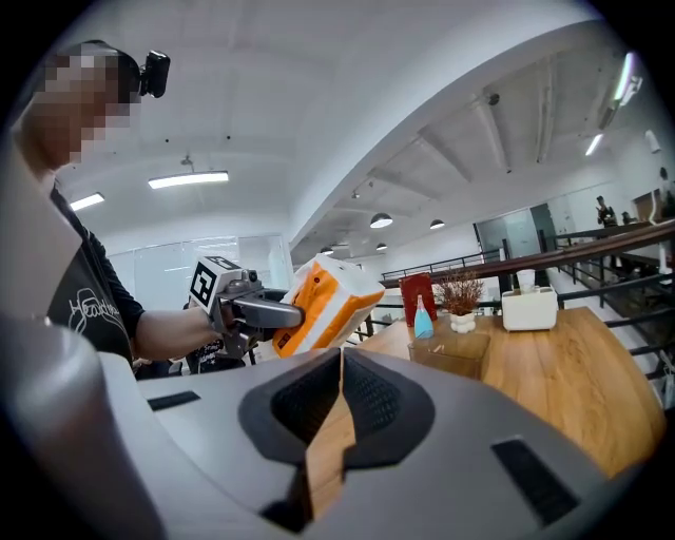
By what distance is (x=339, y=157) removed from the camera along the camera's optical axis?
1.688 meters

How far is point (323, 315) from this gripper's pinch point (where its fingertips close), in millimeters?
65

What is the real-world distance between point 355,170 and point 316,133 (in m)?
1.312

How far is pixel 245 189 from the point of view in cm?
301.2

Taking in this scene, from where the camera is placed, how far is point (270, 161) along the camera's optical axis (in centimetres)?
264.3

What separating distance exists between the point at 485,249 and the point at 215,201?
850.5 centimetres

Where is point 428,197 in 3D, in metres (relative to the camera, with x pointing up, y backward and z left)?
(2.535, -4.941, -3.207)

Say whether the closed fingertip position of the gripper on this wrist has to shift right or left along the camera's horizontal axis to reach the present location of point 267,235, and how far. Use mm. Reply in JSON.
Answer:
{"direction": "left", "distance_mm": 1555}

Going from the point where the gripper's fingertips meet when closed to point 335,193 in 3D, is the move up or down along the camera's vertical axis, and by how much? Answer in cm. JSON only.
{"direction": "up", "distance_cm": 102.2}

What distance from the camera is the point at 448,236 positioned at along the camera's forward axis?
559.8 cm

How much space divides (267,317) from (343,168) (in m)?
1.882

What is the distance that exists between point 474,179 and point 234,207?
713.3cm

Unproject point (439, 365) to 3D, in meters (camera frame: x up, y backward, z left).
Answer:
(-0.281, -0.377, -0.294)

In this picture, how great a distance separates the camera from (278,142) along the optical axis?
2.346m

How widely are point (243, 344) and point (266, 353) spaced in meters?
3.215

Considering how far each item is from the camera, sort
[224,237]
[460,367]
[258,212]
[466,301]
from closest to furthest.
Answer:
[460,367], [466,301], [224,237], [258,212]

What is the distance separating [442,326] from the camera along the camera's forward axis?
0.693m

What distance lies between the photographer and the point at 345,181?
171.5cm

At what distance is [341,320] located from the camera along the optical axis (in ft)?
0.529

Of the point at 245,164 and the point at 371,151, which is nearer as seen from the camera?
the point at 371,151

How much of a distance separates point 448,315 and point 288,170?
11.898 ft

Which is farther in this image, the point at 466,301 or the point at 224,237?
the point at 224,237

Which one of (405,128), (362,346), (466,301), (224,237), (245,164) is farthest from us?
(224,237)

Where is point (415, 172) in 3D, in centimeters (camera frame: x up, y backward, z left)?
(271.3, -381.7, -214.8)

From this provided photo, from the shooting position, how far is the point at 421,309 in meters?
0.660

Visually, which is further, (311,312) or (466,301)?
(466,301)

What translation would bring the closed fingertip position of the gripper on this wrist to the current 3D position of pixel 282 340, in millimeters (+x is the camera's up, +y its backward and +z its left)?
(-44, -95, 70)
